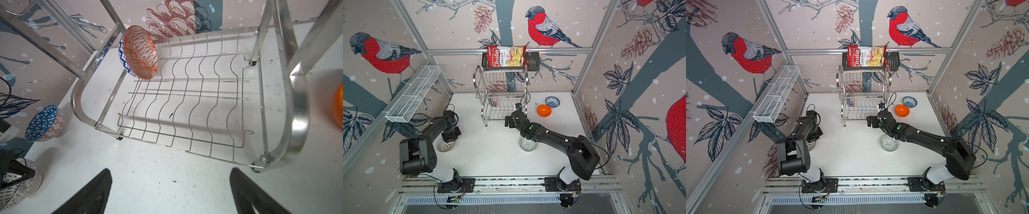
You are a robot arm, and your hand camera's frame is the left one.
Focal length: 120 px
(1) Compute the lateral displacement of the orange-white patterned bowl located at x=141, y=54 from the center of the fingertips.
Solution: 3.1 inches left
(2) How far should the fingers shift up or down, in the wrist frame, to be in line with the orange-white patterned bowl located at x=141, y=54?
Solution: 2.2 inches up
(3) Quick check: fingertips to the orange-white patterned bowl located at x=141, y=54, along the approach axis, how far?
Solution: 11.8 inches
